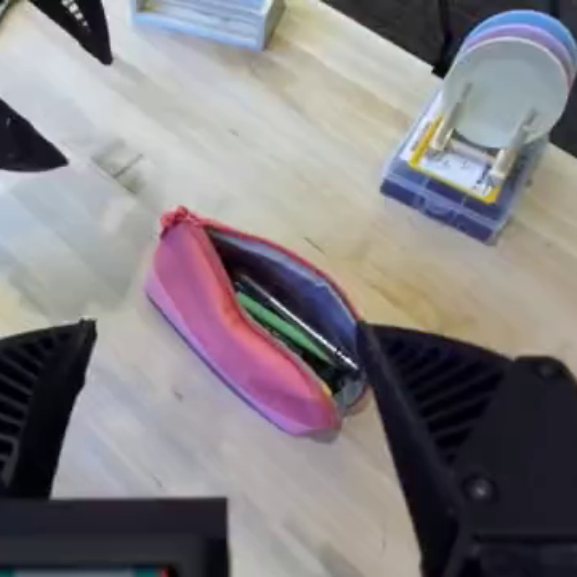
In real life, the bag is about 22.2 cm long.
